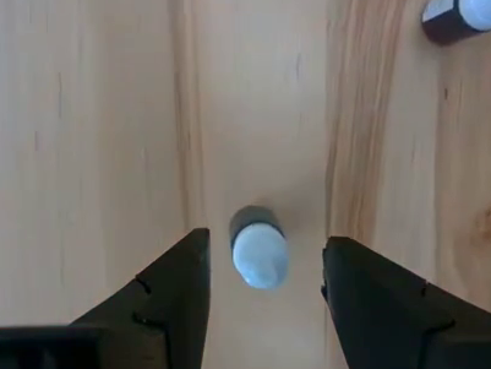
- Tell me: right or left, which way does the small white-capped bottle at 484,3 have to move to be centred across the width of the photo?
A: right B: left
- B
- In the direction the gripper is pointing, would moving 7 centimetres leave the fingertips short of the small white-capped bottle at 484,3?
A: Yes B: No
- B
